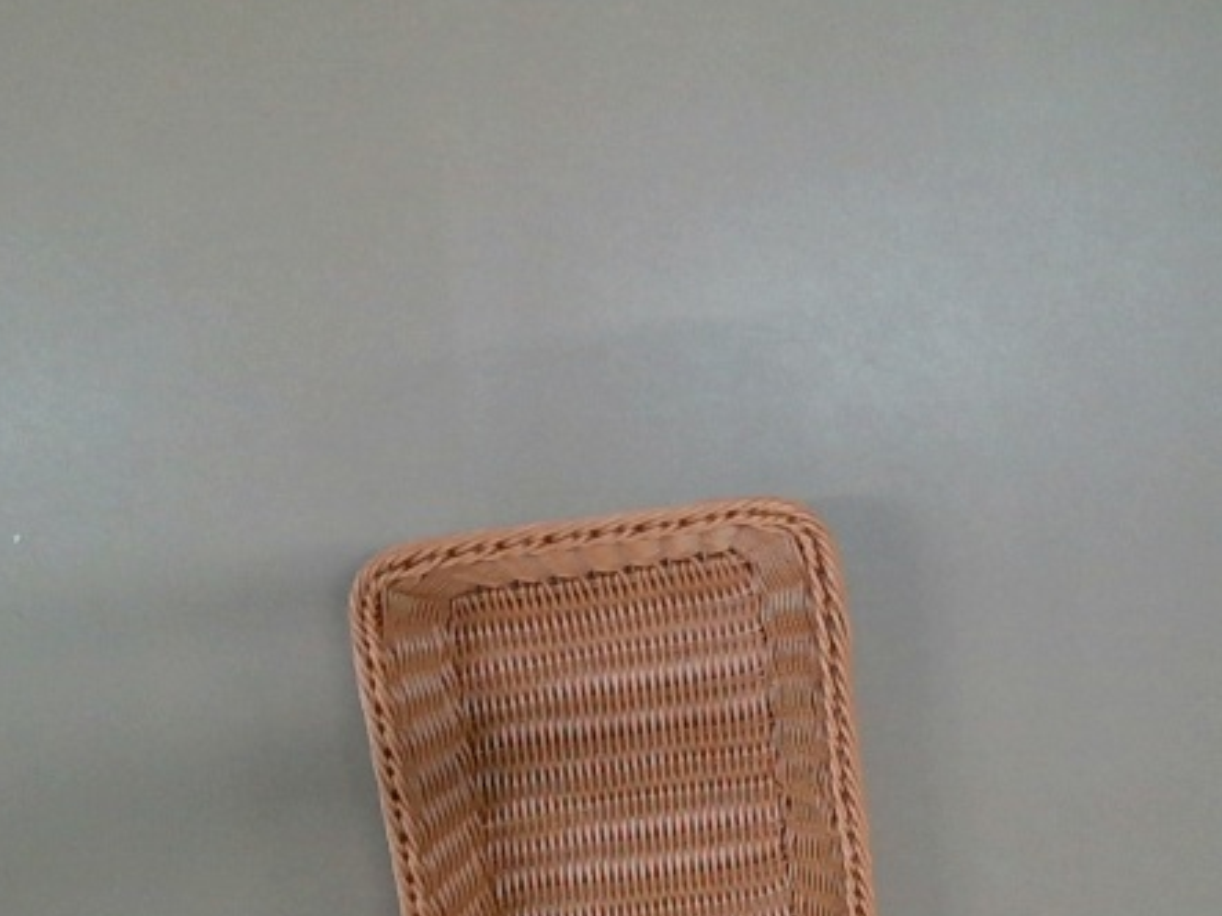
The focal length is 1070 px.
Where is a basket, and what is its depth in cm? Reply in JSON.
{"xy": [613, 724], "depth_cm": 59.0}
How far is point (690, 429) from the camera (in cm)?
57.3
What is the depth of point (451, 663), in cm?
58.0
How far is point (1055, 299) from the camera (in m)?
0.566
